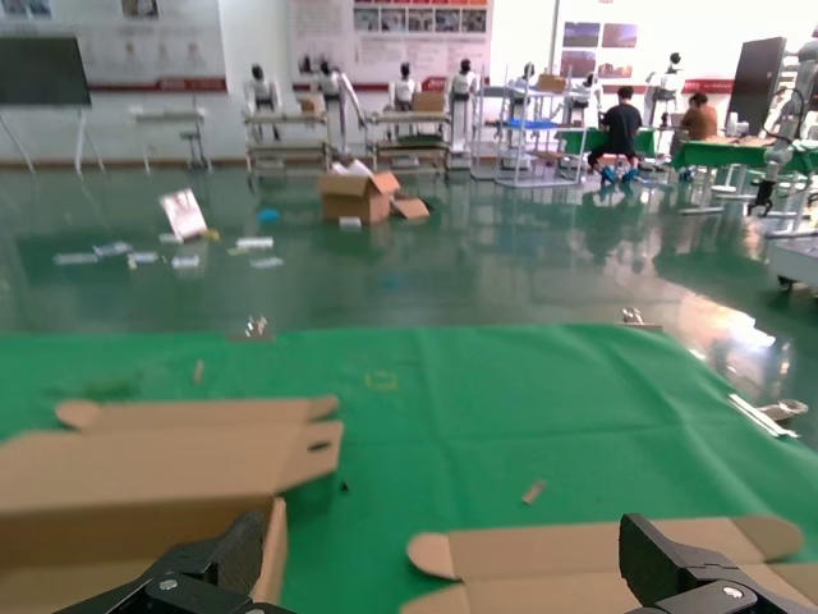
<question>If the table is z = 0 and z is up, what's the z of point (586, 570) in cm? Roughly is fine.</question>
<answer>0</answer>
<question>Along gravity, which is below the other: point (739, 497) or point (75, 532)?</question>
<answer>point (739, 497)</answer>
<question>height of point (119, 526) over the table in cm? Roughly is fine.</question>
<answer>3</answer>
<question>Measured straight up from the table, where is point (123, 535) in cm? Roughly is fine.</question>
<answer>2</answer>
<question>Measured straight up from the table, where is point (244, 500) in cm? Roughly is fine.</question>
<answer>5</answer>
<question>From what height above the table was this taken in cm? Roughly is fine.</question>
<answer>32</answer>
